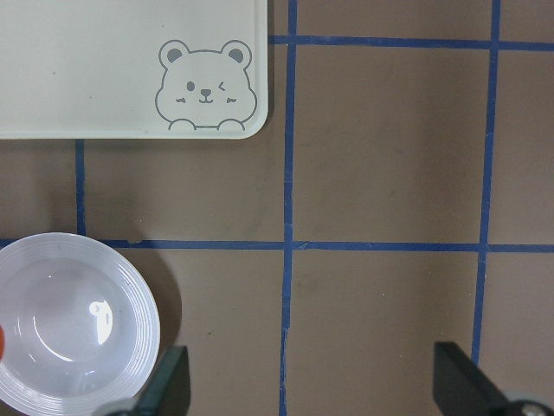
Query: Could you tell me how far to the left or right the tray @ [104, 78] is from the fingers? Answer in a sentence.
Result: The lateral offset of the tray @ [104, 78] from the gripper fingertips is 21.2 centimeters to the left.
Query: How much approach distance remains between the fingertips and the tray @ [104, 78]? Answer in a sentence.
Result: The fingertips would draw level with the tray @ [104, 78] after a forward move of 31.8 centimeters.
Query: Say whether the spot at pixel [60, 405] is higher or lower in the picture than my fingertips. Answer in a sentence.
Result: In the picture, the spot at pixel [60, 405] appears lower than the fingertips.
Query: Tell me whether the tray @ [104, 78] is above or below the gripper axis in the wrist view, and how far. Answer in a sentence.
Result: Seen from the wrist camera, the tray @ [104, 78] sits off the gripper axis vertically, at 17.1 centimeters up.
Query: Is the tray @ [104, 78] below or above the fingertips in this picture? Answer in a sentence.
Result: In the picture, the tray @ [104, 78] is above the fingertips.
